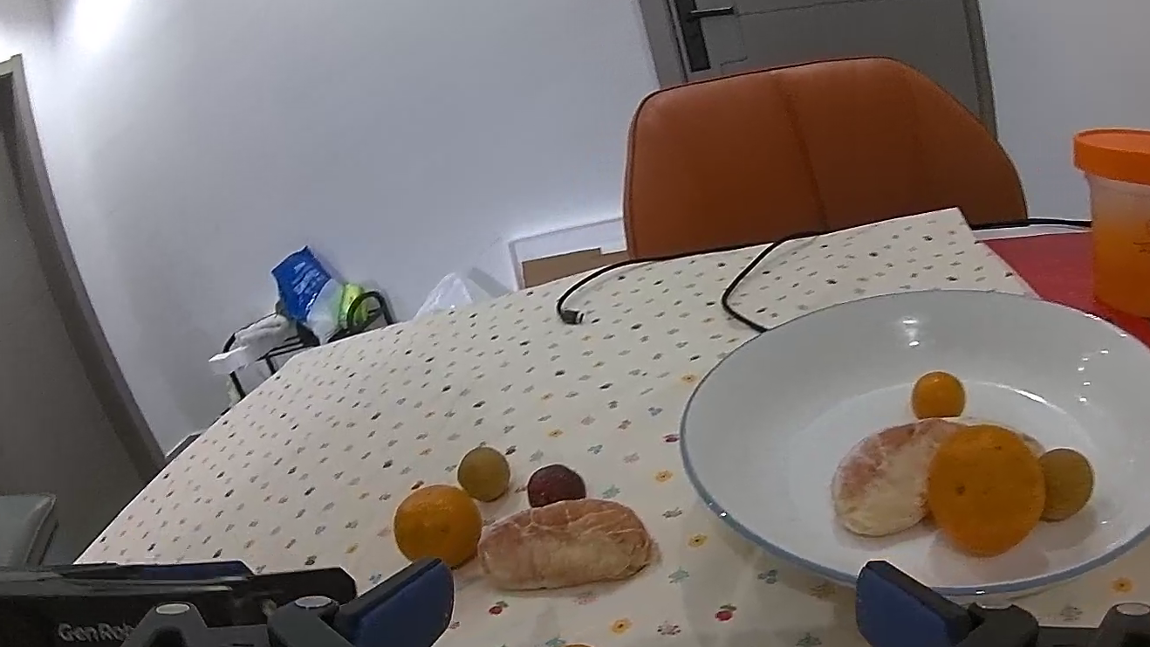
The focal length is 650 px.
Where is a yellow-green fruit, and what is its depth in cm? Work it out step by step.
Position in the image: (484, 471)
Endpoints: (462, 458), (507, 488)
Apparent size = sqrt((507 - 462)^2 + (488 - 458)^2) = 54 px
Physical size ≈ 2.6 cm
Depth = focal length * physical size / apparent size = 650 * 2.6 / 54 = 31.3 cm
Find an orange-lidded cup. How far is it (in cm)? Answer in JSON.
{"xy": [1148, 180], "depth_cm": 26.5}
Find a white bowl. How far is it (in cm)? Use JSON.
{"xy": [770, 424], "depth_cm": 27.8}
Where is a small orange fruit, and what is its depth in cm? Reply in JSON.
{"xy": [436, 523], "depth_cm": 25.1}
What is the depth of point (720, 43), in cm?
145.0
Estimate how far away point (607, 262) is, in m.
1.706
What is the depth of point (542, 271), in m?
1.759
